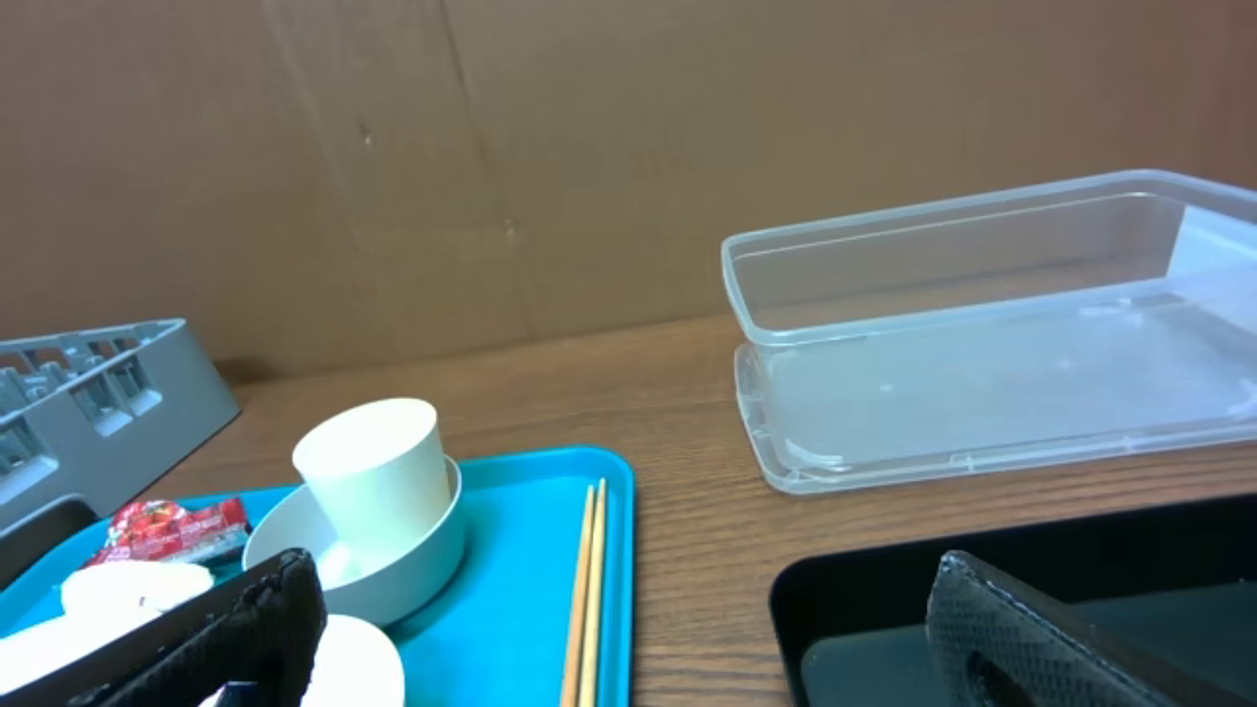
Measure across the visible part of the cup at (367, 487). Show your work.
True size: about 6.6 cm
Edges: (320, 507), (442, 457)
Size in pixels = sqrt((442 - 320)^2 + (507 - 457)^2) = 132 px
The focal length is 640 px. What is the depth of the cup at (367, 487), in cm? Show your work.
Distance = focal length * true size / size in pixels = 640 * 6.6 / 132 = 32.0 cm
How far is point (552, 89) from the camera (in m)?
0.542
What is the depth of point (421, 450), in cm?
33.5
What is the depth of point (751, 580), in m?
0.325
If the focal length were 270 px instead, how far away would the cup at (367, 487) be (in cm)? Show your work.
Distance = focal length * true size / size in pixels = 270 * 6.6 / 132 = 13.5 cm
